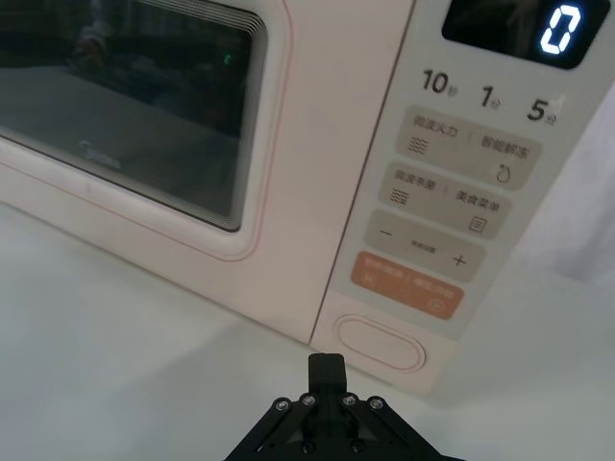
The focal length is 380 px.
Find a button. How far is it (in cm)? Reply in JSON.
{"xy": [379, 342], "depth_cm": 22.9}
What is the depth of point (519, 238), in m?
0.175
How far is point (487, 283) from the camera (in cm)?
18.9
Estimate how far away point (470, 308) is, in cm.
19.8
